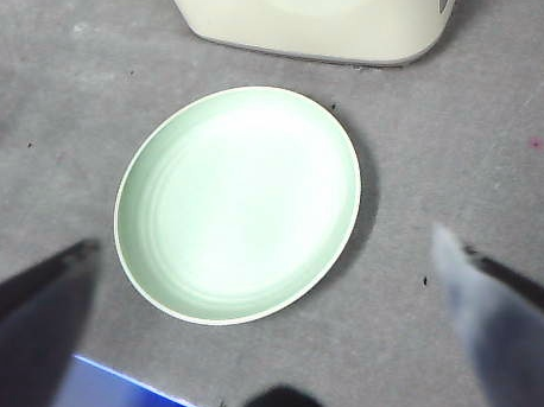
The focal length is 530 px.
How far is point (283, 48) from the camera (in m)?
0.475
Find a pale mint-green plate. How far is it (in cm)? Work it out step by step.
Position in the image: (236, 207)
Endpoints: (145, 297), (329, 113)
Size in pixels = sqrt((329 - 145)^2 + (297 - 113)^2) = 260 px
Real size: about 19.8 cm
Depth = focal length * real size / size in pixels = 530 * 19.8 / 260 = 40.4 cm
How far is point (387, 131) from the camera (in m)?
0.437
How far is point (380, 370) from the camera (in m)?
0.352
